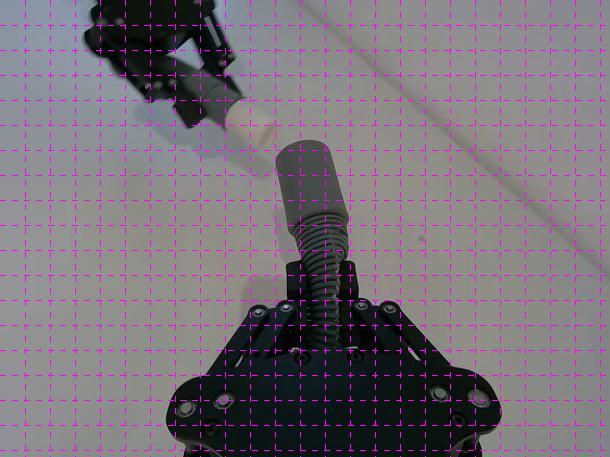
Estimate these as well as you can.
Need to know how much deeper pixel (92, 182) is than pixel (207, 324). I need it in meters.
about 0.054 m
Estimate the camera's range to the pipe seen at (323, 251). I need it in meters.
about 0.168 m
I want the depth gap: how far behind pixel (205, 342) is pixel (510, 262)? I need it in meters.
about 0.103 m
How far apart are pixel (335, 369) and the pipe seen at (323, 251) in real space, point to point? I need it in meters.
about 0.063 m
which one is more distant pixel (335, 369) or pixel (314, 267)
pixel (314, 267)
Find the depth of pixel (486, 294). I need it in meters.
about 0.312 m
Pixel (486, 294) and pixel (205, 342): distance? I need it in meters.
about 0.228 m
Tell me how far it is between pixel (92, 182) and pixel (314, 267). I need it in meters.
about 0.229 m
